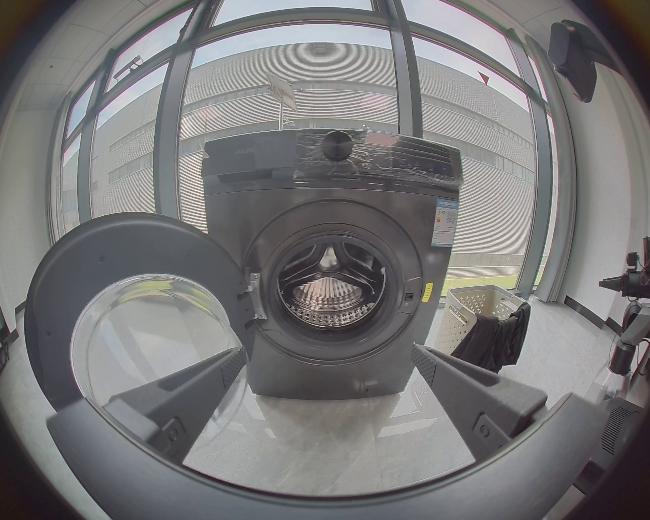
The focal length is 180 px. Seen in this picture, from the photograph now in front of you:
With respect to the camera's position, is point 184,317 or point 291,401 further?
point 291,401

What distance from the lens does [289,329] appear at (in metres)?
0.454

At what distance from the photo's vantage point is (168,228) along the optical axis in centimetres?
20.5

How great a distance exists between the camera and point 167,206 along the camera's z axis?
2.821ft

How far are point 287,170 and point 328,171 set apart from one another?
7.9 cm

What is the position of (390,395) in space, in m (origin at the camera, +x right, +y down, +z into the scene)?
(0.264, 0.541, 0.571)

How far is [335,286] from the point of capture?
2.437 ft

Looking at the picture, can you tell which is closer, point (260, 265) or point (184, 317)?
point (184, 317)

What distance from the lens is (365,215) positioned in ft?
1.171

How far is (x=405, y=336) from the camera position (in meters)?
0.459

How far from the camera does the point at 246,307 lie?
36.7cm

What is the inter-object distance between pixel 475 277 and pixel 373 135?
4.859 feet

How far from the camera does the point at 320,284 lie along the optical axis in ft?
2.419

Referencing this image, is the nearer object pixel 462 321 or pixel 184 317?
pixel 184 317

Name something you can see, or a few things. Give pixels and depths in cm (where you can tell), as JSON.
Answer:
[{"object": "open door", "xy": [128, 306]}, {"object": "drum", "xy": [329, 288], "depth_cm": 73.9}]

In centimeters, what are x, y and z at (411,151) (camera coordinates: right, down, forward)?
(18.1, -22.7, 30.8)

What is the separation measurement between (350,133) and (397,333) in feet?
1.670

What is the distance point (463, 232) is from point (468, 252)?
0.169 m
